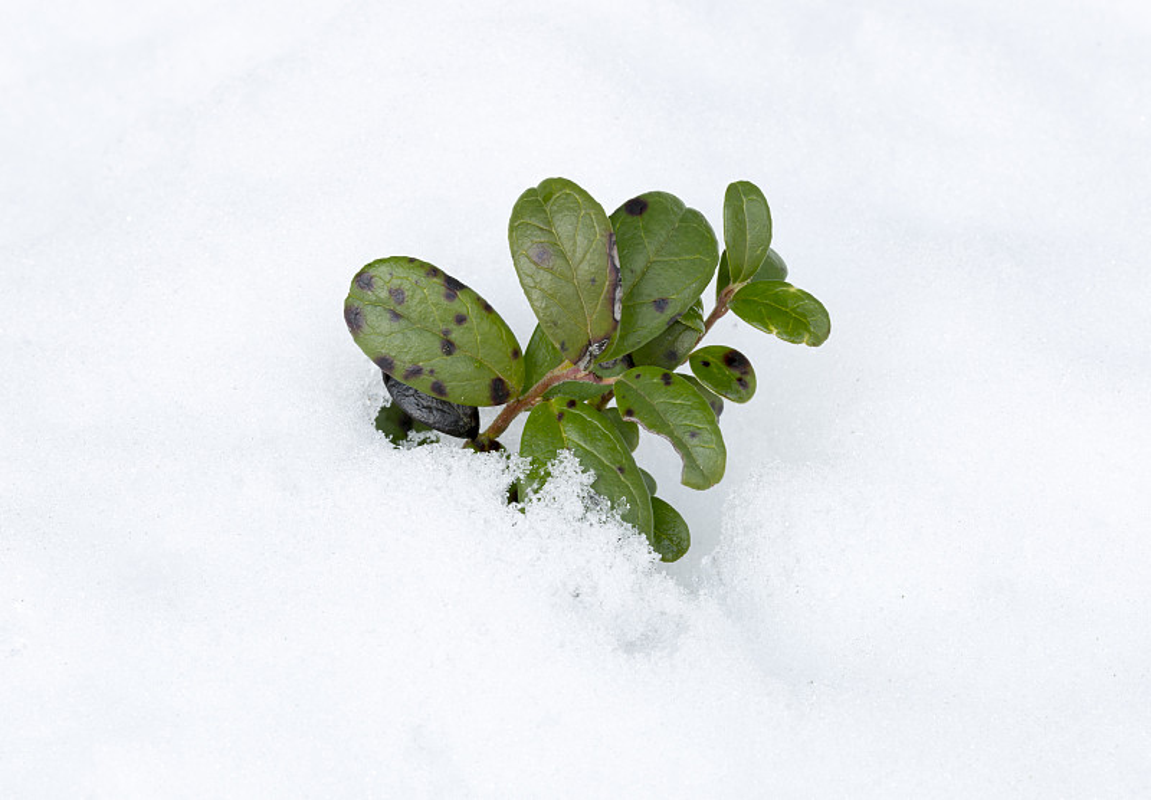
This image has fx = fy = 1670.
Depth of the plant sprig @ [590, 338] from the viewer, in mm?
184 millimetres
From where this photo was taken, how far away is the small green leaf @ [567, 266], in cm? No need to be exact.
18 centimetres
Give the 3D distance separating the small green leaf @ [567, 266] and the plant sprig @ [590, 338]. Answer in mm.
9 millimetres
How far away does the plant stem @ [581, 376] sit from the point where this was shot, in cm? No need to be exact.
19 centimetres
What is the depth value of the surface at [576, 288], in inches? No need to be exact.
7 inches
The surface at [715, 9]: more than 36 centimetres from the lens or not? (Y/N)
N
